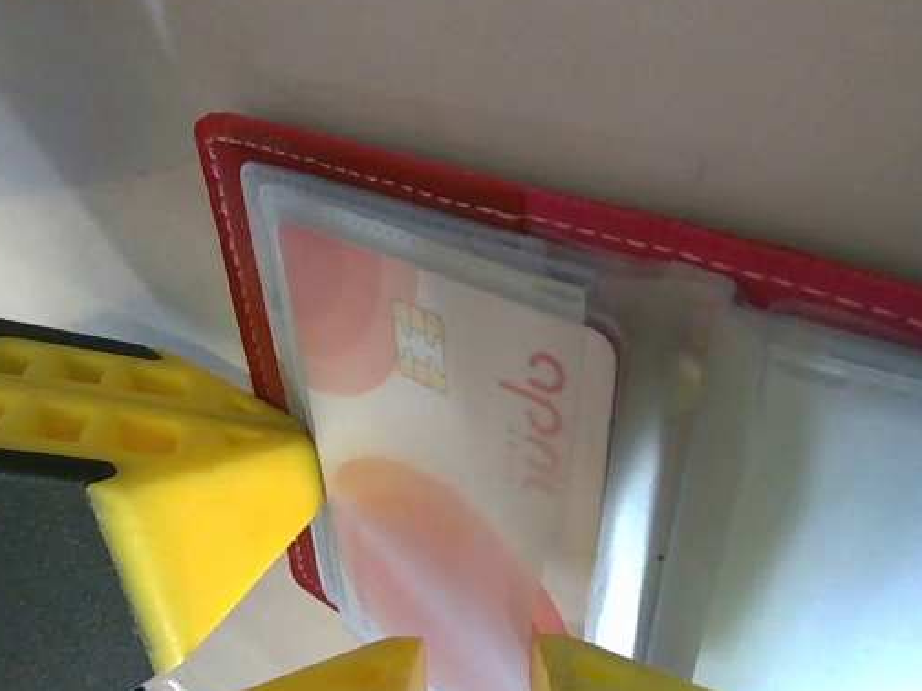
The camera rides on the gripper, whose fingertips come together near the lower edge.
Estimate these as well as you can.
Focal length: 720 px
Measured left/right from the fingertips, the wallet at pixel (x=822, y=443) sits 34mm to the right.
